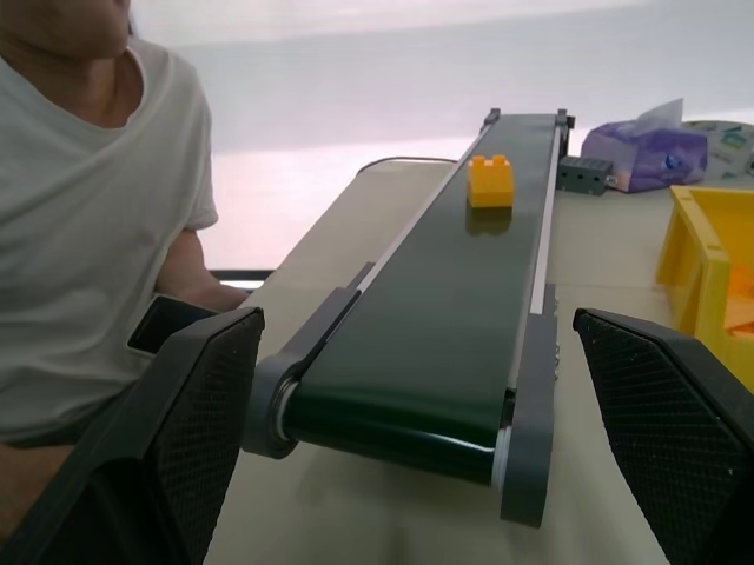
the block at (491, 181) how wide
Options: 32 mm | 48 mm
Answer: 32 mm
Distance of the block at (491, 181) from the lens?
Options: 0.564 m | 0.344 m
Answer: 0.344 m
